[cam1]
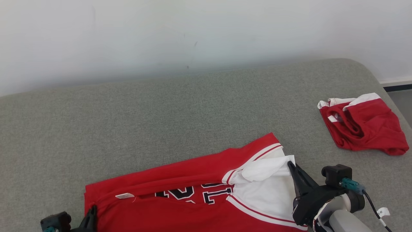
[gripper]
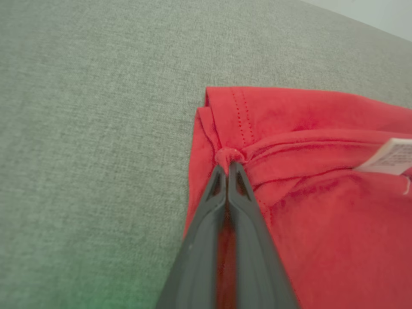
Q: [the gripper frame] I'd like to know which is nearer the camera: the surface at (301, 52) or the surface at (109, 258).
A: The surface at (109, 258).
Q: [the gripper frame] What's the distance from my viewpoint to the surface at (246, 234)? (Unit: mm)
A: About 66 millimetres.
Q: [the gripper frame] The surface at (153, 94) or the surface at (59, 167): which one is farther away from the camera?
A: The surface at (153, 94).
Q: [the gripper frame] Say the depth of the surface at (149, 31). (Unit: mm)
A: About 151 millimetres.
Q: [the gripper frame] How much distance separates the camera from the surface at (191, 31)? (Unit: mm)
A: About 160 millimetres.
